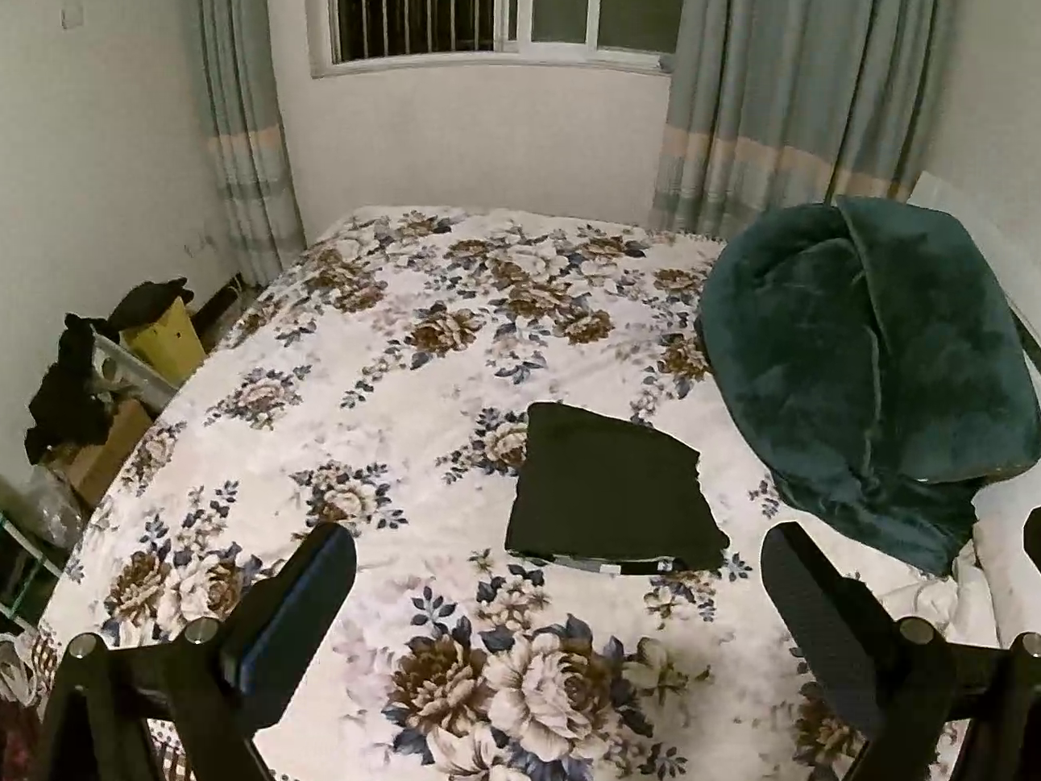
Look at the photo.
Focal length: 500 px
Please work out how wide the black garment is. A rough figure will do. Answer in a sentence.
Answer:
The width across the black garment works out to 29 centimeters.
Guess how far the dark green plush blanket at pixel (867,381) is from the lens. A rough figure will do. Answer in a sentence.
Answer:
From the viewpoint of this photo, the dark green plush blanket is 73 centimeters away.
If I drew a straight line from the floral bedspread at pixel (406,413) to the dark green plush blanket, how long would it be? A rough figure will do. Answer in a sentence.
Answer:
The segment joining the floral bedspread and the dark green plush blanket has a length of 78 centimeters.
